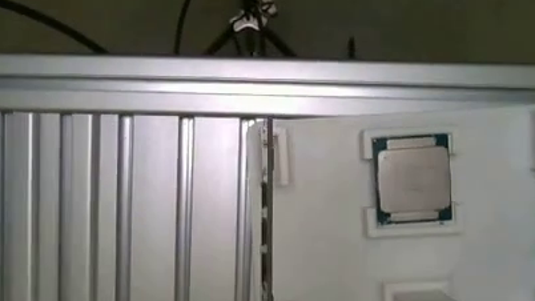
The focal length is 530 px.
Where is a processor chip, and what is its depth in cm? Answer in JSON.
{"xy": [410, 165], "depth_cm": 30.8}
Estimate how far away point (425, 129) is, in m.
0.312
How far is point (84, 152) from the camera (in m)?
0.340
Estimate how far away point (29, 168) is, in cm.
34.2
